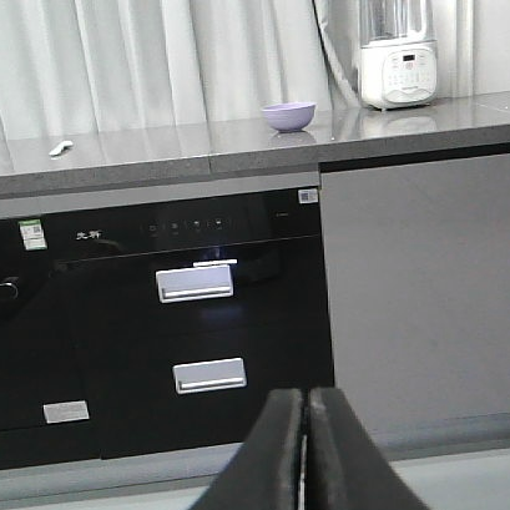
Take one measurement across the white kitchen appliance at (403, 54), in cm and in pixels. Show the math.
Real size ≈ 20.4 cm
Endpoints: (360, 54), (435, 54)
Size in pixels = 435 - 360 = 75 px
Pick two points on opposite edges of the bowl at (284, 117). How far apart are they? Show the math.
Real size ≈ 11.2 cm
Endpoints: (264, 117), (312, 117)
Size in pixels = 312 - 264 = 48 px
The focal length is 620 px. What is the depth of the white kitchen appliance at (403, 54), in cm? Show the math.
Distance from the camera = focal length · real size / size in pixels = 620 · 20.4 / 75 = 168.6 cm
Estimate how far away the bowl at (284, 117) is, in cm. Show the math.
Distance from the camera = focal length · real size / size in pixels = 620 · 11.2 / 48 = 144.7 cm
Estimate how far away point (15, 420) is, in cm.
150.3
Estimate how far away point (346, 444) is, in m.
0.096
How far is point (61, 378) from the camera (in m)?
1.471
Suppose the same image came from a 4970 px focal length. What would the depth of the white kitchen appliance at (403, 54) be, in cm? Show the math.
Distance from the camera = focal length · real size / size in pixels = 4970 · 20.4 / 75 = 1351.8 cm
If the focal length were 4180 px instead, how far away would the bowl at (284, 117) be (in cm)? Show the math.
Distance from the camera = focal length · real size / size in pixels = 4180 · 11.2 / 48 = 975.3 cm
